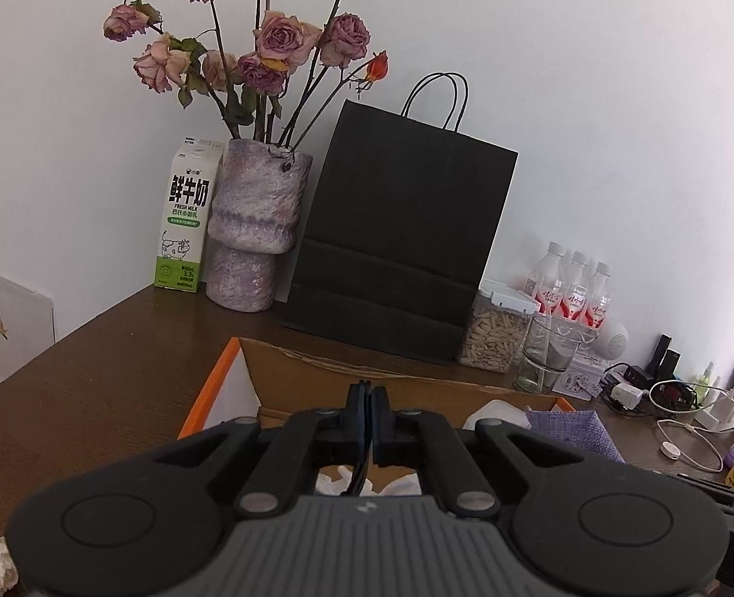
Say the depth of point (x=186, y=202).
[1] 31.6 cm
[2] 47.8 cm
[2] 47.8 cm
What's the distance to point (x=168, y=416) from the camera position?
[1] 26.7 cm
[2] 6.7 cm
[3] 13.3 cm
[1] 26.7 cm
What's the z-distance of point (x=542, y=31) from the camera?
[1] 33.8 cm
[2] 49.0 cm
[2] 49.0 cm
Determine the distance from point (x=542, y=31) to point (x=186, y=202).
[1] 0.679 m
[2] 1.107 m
[1] 0.679 m
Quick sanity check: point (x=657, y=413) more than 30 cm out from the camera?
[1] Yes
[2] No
[1] Yes
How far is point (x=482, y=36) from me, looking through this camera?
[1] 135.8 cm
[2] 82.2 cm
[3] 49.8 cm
[3] 49.8 cm
